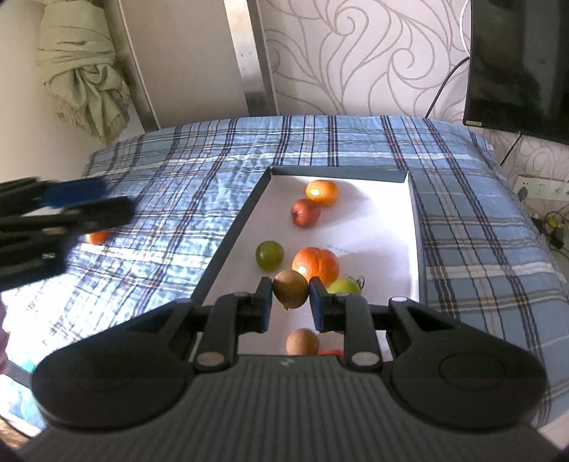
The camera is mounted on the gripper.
1. To head to the red fruit at 305,212, should the brown kiwi-like fruit at 291,293 move down or up in the image?
[1] down [2] up
2
2. When the green round fruit at 269,255 is moved over to the brown kiwi-like fruit at 291,293, does it end up farther from the camera or closer to it?
[1] closer [2] farther
1
3. Is the red fruit at 305,212 narrow enough to fit between fingers that open to 0.02m?
[1] No [2] Yes
1
4. Looking at the brown kiwi-like fruit at 291,293, would the red fruit at 305,212 have to come closer to the camera or go farther from it to end up there?
[1] farther [2] closer
2
5. i want the dark-rimmed tray at 231,231 where the brown kiwi-like fruit at 291,293 is. how far left/right, up/down and forward/back in camera terms?
[1] 0.056m to the left; 0.024m up; 0.124m back [2] 0.056m to the right; 0.024m down; 0.124m back [3] 0.056m to the left; 0.024m down; 0.124m back [4] 0.056m to the right; 0.024m up; 0.124m back
2
